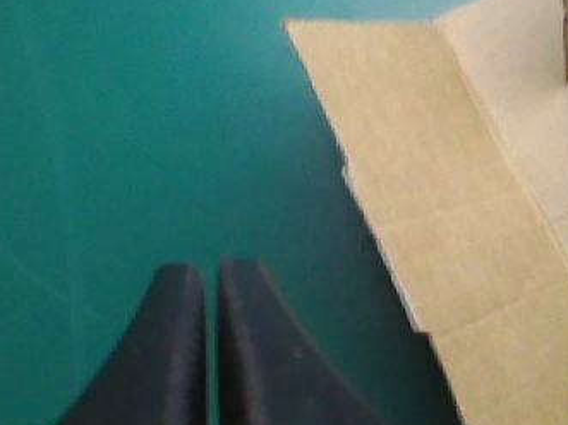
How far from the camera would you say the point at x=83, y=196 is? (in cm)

39.8 centimetres

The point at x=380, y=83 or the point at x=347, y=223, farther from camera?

the point at x=347, y=223

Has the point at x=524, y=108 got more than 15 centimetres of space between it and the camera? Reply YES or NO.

YES

